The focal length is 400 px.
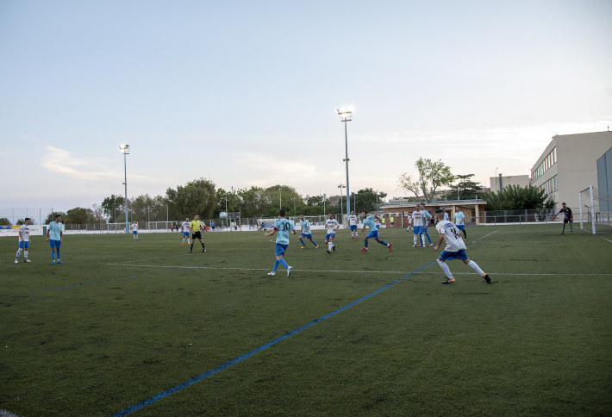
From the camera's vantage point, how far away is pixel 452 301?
23.3 feet

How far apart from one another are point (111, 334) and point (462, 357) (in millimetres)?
4681

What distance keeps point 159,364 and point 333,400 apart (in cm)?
211

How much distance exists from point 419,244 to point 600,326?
49.9 ft

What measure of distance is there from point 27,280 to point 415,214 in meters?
15.6

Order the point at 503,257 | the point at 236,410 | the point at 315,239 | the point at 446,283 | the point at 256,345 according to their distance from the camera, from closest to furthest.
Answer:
the point at 236,410 → the point at 256,345 → the point at 446,283 → the point at 503,257 → the point at 315,239

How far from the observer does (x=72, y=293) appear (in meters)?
9.17

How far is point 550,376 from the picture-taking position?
12.4ft

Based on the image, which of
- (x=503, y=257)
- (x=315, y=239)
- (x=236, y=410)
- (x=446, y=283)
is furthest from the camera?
(x=315, y=239)

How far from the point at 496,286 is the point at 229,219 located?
60.2 m

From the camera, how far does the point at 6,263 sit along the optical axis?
17016 millimetres

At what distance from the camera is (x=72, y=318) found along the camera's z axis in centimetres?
669

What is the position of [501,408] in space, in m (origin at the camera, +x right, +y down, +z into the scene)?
(1.58, 1.62, 3.20)

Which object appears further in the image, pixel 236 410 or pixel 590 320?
pixel 590 320

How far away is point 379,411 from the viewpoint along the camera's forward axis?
3.21 meters

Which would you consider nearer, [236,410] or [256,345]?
[236,410]

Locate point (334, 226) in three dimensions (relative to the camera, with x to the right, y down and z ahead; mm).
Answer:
(1532, 937, 20984)

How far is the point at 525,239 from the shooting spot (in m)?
23.0

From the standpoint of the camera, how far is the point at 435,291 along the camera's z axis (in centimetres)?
812

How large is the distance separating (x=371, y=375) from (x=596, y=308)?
4.64m

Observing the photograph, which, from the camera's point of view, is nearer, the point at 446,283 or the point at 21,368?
the point at 21,368

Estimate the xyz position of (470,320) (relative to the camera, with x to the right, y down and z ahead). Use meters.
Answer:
(2.41, 1.65, 5.81)

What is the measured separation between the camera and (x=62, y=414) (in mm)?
3314
